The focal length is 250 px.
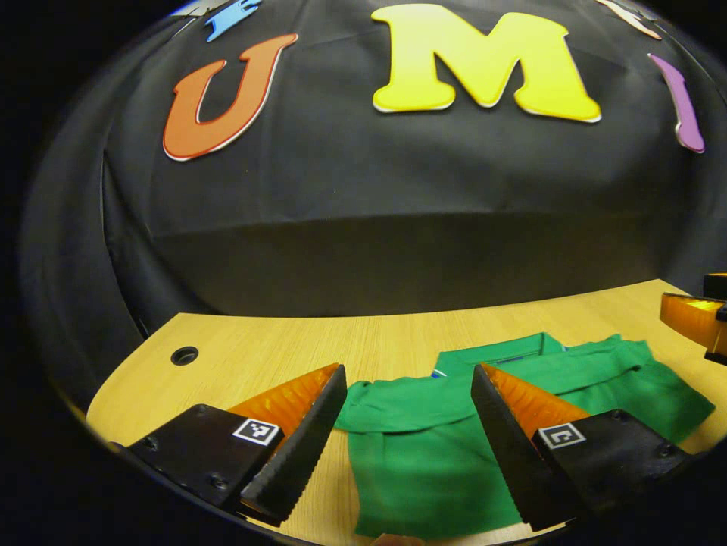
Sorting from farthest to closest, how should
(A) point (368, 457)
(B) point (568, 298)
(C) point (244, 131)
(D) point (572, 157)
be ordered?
(B) point (568, 298) > (C) point (244, 131) > (D) point (572, 157) > (A) point (368, 457)

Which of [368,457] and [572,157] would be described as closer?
[368,457]

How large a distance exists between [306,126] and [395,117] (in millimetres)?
117

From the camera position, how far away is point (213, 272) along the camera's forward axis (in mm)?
345

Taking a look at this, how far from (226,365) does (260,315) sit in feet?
0.38

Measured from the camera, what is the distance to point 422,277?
30.9 cm

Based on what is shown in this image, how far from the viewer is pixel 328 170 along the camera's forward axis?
274 millimetres

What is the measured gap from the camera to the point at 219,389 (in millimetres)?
238

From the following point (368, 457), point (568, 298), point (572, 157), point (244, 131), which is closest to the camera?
point (368, 457)

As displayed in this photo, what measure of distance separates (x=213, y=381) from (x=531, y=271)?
1.573 ft

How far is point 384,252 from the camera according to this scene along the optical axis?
0.30m

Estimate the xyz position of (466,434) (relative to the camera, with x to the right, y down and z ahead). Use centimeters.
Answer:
(8.3, 16.1, 15.4)

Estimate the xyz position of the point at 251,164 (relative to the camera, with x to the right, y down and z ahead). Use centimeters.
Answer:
(-16.3, -16.7, 28.2)

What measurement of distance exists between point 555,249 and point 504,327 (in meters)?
0.15

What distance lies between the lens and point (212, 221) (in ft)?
1.02

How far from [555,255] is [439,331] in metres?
0.22

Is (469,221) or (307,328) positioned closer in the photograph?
(469,221)

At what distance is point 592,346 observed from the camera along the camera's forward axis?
0.646 feet

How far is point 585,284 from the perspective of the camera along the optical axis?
29.0 cm

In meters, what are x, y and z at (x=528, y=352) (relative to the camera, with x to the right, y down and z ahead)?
(0.202, 0.114, 0.236)

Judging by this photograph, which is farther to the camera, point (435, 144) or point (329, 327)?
point (329, 327)

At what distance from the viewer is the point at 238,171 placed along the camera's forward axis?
0.29 metres

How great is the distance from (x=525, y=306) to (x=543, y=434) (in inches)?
13.94
